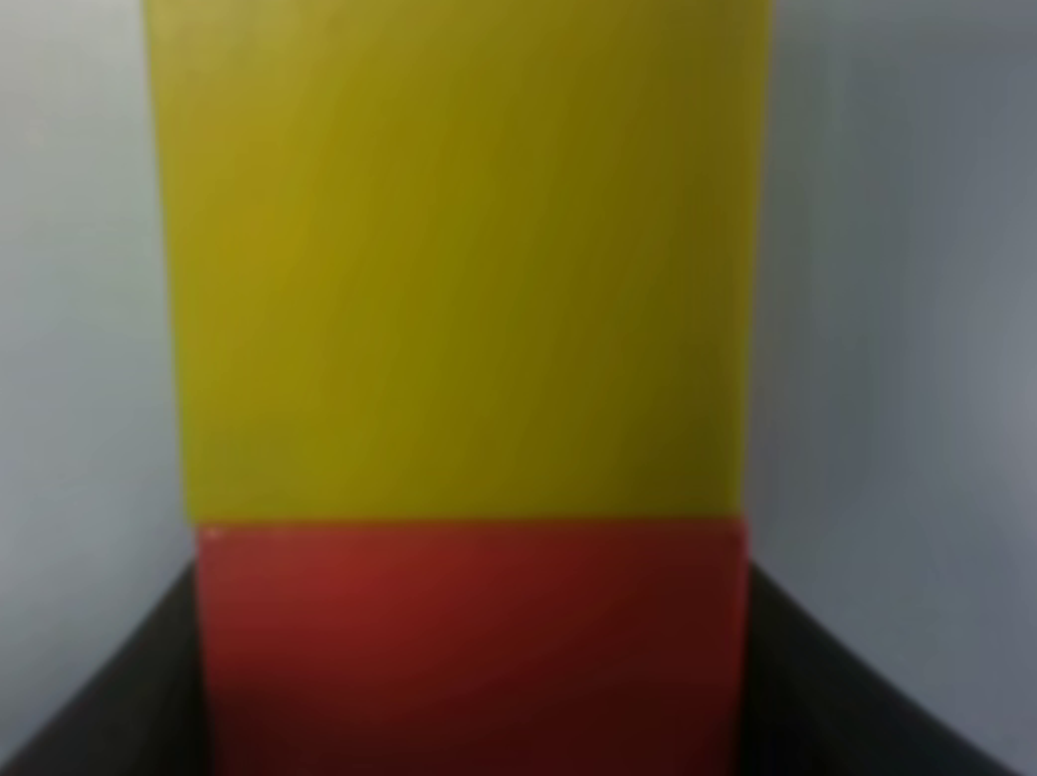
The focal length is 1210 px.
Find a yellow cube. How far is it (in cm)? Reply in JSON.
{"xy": [456, 221], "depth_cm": 9.6}
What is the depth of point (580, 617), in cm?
10.5
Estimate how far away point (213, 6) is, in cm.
9.2
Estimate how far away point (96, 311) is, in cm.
13.0
